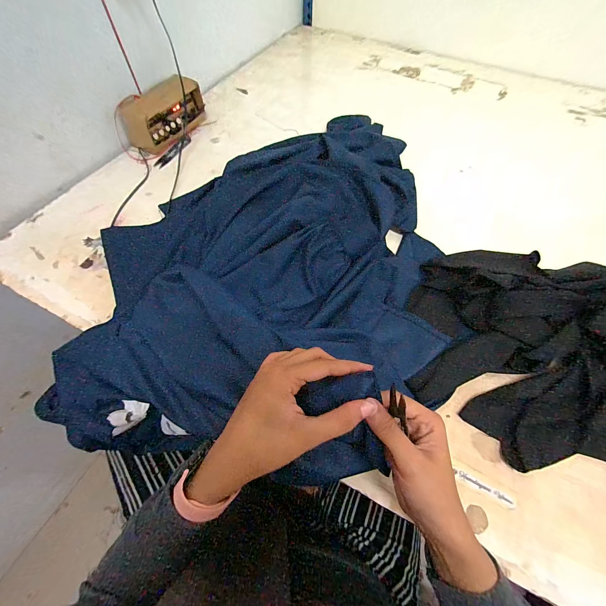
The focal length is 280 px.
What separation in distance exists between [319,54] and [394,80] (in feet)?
0.937

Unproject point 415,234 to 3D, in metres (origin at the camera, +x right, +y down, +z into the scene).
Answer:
(0.209, -0.127, 0.521)

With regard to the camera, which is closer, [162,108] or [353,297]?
[353,297]

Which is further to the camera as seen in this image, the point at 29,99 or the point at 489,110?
the point at 489,110

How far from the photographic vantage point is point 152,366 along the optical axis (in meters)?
0.371

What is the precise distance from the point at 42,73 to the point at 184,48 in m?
0.364

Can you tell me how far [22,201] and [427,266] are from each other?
0.743 metres

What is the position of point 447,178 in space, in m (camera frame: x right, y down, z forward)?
(0.308, -0.264, 0.593)

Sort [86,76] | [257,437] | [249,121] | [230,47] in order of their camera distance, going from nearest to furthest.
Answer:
[257,437] → [86,76] → [249,121] → [230,47]

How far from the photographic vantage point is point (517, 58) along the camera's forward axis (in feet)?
2.991

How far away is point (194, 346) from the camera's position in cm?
38.2

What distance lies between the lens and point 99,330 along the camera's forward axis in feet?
1.272

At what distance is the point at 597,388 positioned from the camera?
36.4 centimetres

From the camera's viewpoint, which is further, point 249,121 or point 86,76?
point 249,121

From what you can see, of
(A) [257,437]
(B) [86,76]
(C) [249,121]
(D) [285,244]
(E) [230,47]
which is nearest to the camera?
(A) [257,437]

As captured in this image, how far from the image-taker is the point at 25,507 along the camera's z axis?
2.689 ft

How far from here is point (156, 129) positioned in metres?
0.591

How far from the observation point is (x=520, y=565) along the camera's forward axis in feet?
0.974

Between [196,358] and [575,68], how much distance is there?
1362 mm

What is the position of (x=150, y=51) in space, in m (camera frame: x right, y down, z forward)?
(-0.333, -0.549, 0.608)

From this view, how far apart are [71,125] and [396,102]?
72.4cm

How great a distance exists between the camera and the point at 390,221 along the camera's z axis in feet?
1.627

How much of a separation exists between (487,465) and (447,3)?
1.302 meters
